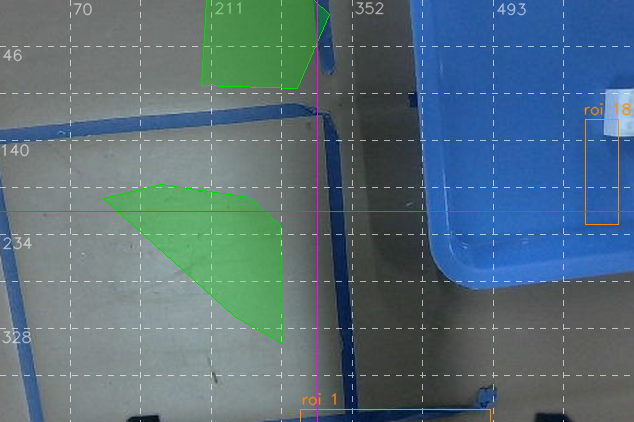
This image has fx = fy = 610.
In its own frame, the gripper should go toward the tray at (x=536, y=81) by 148 mm to the right and 111 mm up.
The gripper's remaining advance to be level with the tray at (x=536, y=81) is 279 mm.
